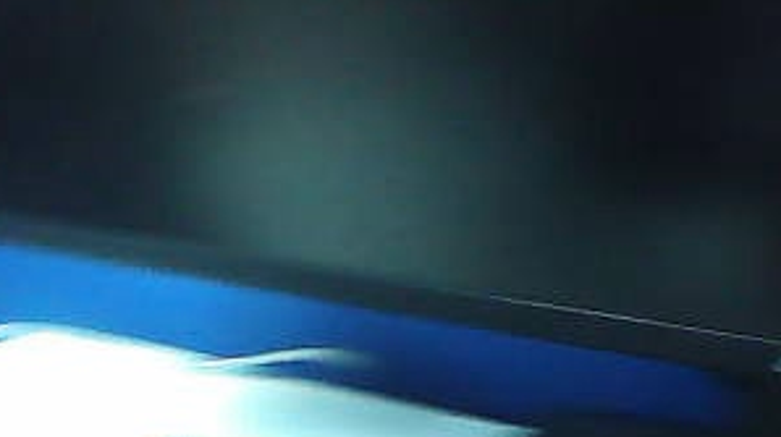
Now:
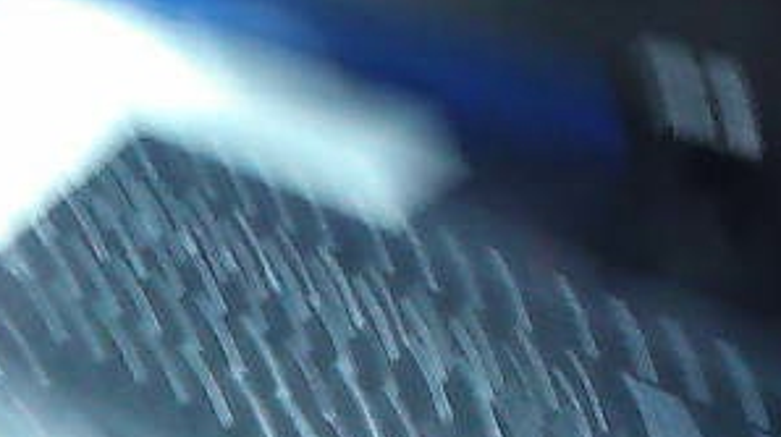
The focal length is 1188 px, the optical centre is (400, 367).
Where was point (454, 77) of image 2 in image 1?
[515, 359]
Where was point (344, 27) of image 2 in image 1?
[389, 325]
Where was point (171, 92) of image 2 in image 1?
[214, 418]
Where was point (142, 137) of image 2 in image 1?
out of view
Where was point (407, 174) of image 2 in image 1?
out of view
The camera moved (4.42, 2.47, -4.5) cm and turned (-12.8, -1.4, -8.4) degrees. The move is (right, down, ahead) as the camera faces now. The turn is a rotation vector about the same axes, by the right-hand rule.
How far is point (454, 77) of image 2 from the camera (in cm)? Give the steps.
Match in image 1: (515, 359)
Lens distortion: small
With the camera's turn undone = (515, 359) rotated by (12.8, 1.4, 8.4) degrees = (567, 109)
Shift in x = 567 - 454 = 113 px
Pixels from centre = 567 - 400 = 167 px
Depth = (focal length × move right - pixels from centre × move ahead) / shift = (1188 × 4.42 - 167 × (-4.5)) / 113 = (5250.96 - (-751.5)) / 113 = 6002.46 / 113 = 53.1 cm
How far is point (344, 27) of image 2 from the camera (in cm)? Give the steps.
Match in image 1: (389, 325)
Lens distortion: small
With the camera's turn undone = (389, 325) rotated by (12.8, 1.4, 8.4) degrees = (445, 54)
Shift in x = 445 - 344 = 101 px
Pixels from centre = 445 - 400 = 45 px
Depth = (focal length × move right - pixels from centre × move ahead) / shift = (1188 × 4.42 - 45 × (-4.5)) / 101 = (5250.96 - (-202.5)) / 101 = 5453.46 / 101 = 54.0 cm
